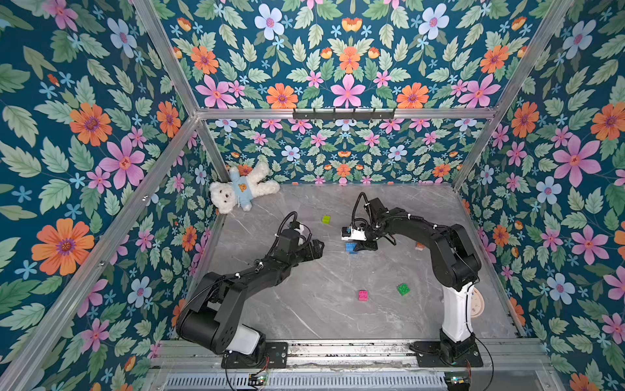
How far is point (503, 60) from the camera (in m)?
0.81
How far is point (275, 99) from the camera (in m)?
0.92
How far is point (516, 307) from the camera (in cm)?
88.2
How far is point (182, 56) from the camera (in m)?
0.80
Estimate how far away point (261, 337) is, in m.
0.67
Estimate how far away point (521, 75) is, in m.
0.82
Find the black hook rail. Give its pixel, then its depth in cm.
(299, 114), 93.0 cm
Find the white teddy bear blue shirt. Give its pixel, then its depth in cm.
(241, 189), 109.7 cm
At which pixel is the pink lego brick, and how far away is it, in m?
(362, 294), 0.859 m
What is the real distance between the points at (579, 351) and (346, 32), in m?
1.14
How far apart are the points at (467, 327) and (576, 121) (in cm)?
64.3
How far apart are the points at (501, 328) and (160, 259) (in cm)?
116.7
